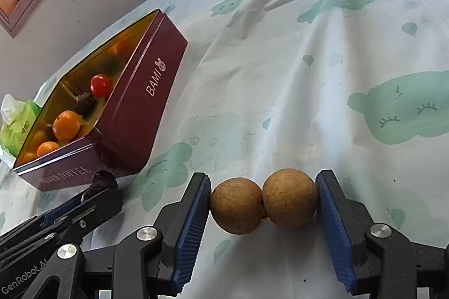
Prompt: In the camera image, is it false that the round brown fruit near (x=287, y=191) isn't on the red tomato near (x=100, y=84)'s right?
Response: yes

Prompt: Is the red tomato near (x=100, y=84)'s center x pixel coordinate less than the round brown fruit near (x=287, y=191)'s?
Response: yes

